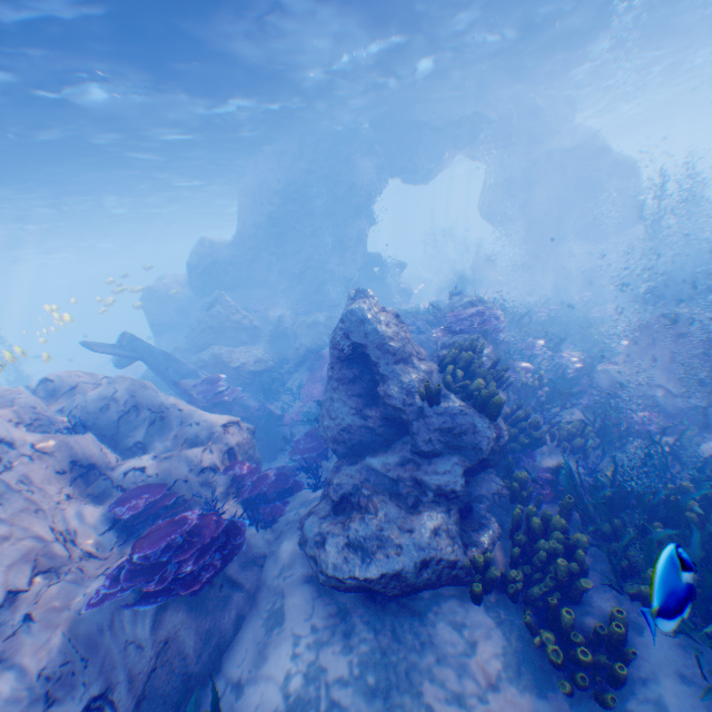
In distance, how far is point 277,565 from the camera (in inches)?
243

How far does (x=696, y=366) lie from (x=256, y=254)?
22106 mm

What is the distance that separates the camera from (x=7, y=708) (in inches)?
167

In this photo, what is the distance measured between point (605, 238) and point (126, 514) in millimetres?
30008

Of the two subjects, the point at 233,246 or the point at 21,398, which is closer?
the point at 21,398

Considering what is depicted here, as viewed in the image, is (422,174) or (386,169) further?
(422,174)

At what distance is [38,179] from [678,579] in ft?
89.6

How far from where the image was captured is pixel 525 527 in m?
5.91

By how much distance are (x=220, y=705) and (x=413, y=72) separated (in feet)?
70.1

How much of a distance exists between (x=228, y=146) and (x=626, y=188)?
24680 mm

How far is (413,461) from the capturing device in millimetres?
6773

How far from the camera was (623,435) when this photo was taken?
324 inches

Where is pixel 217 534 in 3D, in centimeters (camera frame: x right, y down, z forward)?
(-232, 299, 597)

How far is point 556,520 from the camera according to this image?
5.36 metres

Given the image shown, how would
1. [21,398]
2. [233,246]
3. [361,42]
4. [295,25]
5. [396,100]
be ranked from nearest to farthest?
[21,398] < [295,25] < [361,42] < [396,100] < [233,246]

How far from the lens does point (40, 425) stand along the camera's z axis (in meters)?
8.72

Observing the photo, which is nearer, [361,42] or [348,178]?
[361,42]

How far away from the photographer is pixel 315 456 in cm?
1044

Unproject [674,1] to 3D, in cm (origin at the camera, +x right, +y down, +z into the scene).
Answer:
(1334, -1483, 1490)

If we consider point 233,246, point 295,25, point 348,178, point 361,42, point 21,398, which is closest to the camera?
point 21,398

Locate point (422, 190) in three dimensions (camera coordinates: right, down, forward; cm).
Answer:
(1101, -2748, 5922)

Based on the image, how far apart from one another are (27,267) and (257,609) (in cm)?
6251

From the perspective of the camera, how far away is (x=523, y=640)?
4660 millimetres
